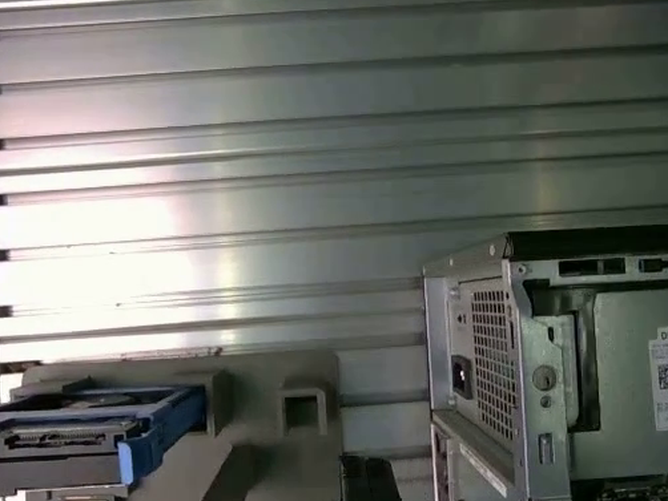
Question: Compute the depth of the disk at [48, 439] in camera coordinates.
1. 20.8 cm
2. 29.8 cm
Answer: 1

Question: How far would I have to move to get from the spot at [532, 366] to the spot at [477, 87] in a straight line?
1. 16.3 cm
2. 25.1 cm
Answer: 2

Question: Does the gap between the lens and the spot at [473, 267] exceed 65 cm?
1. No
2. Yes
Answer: 1

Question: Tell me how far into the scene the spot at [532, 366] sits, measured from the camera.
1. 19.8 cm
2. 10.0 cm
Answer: 1

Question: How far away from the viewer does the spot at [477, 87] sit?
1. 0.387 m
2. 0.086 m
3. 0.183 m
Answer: 1

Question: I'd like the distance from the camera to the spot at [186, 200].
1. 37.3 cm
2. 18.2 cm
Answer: 1

